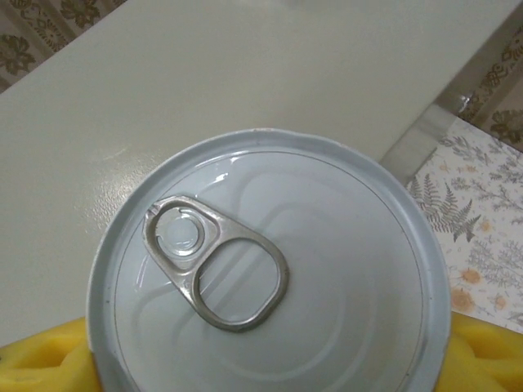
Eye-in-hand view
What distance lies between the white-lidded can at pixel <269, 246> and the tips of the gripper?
About 2.5 cm
